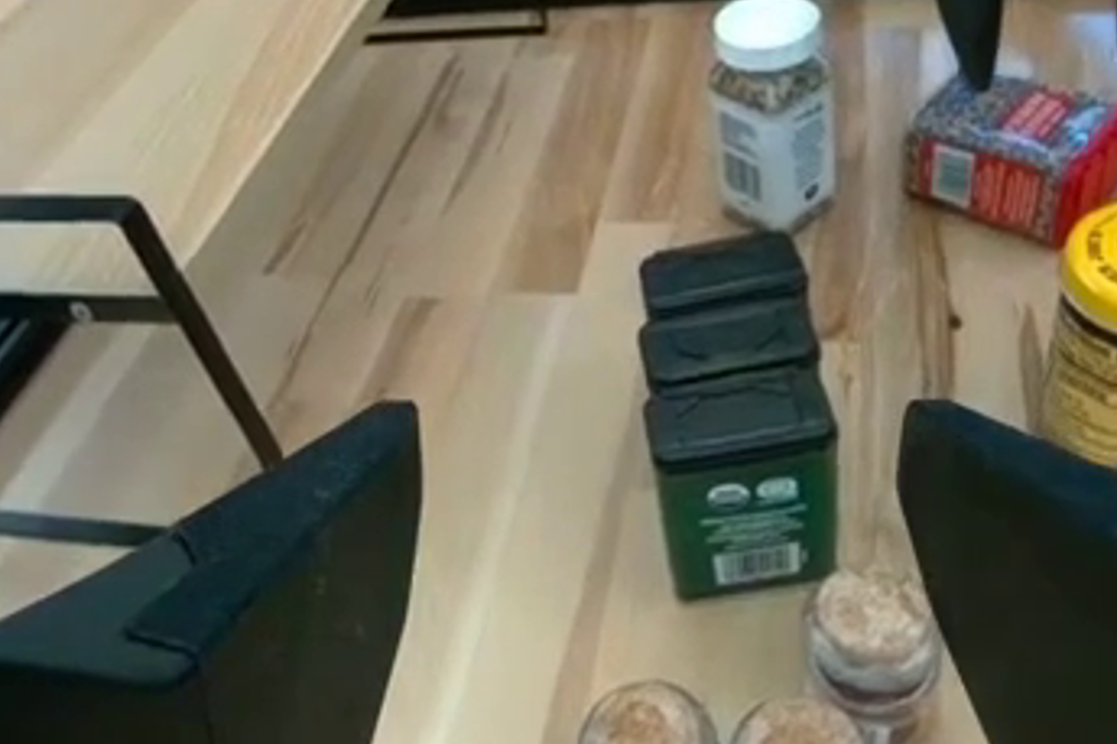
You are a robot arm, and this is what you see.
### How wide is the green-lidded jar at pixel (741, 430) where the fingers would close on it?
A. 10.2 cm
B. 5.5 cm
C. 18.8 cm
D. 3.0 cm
B. 5.5 cm

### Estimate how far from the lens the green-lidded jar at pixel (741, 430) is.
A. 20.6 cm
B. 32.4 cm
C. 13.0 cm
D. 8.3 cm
B. 32.4 cm

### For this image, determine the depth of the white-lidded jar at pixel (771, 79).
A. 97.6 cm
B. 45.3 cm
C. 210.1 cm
B. 45.3 cm

